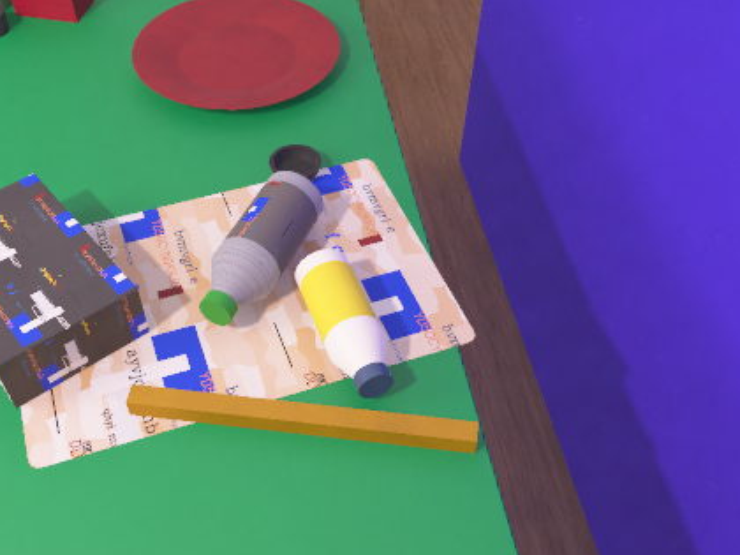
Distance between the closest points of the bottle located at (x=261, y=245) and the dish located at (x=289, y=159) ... 34 mm
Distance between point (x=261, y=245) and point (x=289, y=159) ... 185 mm
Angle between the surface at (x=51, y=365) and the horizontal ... 90°
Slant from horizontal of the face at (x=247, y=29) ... 2°
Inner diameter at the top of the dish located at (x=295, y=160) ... 45 mm
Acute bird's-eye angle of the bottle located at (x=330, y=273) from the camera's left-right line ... 69°
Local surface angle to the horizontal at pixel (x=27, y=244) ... 0°
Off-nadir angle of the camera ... 42°
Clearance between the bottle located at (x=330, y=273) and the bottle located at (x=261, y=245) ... 12 mm
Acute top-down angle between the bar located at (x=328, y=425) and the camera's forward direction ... 86°
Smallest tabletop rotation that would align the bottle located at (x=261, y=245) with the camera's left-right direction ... 68°
